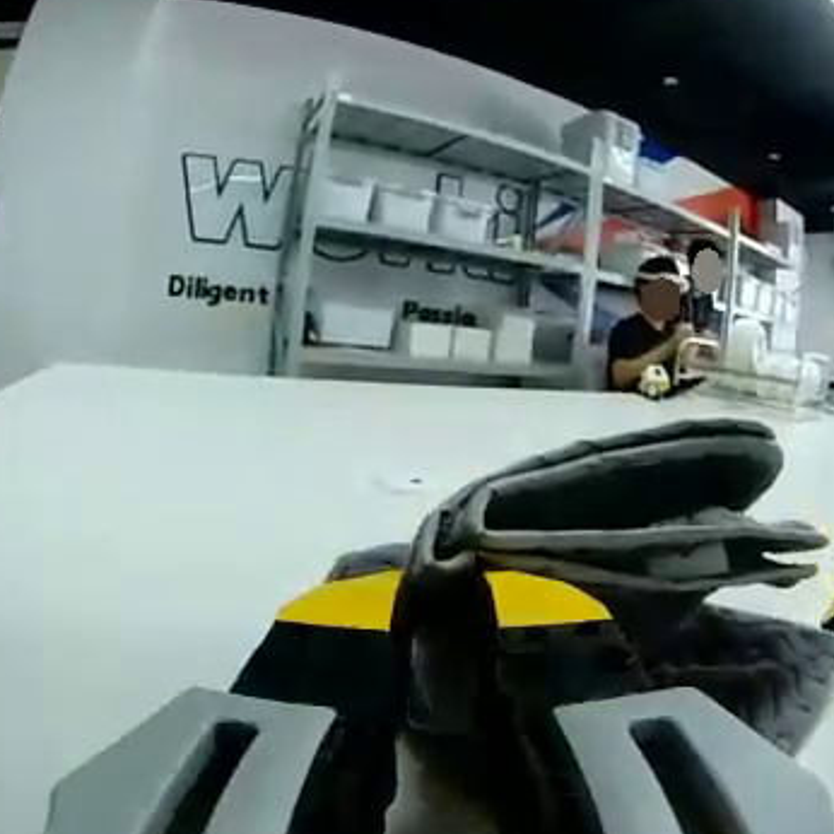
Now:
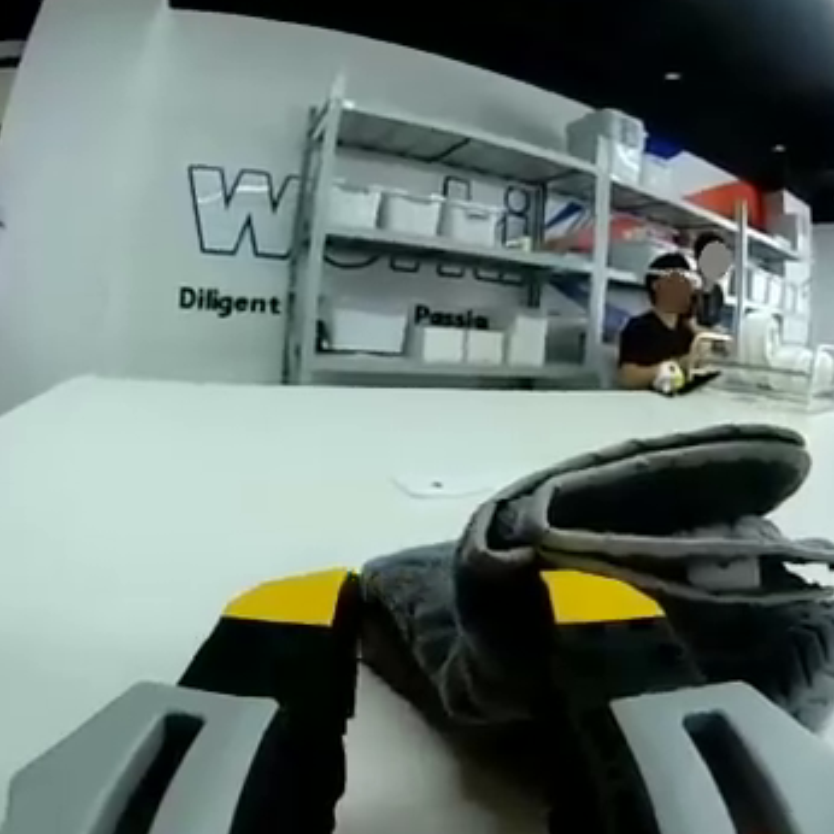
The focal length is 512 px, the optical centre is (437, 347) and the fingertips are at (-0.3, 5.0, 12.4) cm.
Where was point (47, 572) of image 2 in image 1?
[27, 555]
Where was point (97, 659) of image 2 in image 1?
[95, 652]
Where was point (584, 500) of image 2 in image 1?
[526, 501]
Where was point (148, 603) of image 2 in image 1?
[143, 592]
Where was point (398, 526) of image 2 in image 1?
[375, 522]
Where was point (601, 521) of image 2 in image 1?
[546, 521]
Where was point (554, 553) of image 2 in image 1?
[494, 554]
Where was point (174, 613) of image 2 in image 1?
[172, 604]
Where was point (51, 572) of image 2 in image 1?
[32, 555]
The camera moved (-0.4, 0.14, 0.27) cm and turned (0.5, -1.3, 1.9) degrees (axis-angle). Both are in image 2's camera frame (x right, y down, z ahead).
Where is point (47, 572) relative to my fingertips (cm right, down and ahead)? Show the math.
Same point in image 1: (27, 555)
Lens distortion: too large to triangulate
Depth ≈ 20.3 cm
Right of the camera ≈ -21.9 cm
Down from the camera ≈ 12.6 cm
Offset = (right, down, depth) - fingertips = (-21.9, 12.6, 20.3) - (-0.3, 5.0, 12.4) = (-21.6, 7.6, 7.9) cm
Between the fingers? no
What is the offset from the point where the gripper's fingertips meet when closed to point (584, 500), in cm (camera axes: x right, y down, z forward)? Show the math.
Same point in image 1: (526, 501)
Lens distortion: too large to triangulate
Depth ≈ 14.0 cm
Right of the camera ≈ 4.3 cm
Down from the camera ≈ 4.4 cm
Offset = (right, down, depth) - fingertips = (4.3, 4.4, 14.0) - (-0.3, 5.0, 12.4) = (4.6, -0.6, 1.6) cm
Between the fingers? no
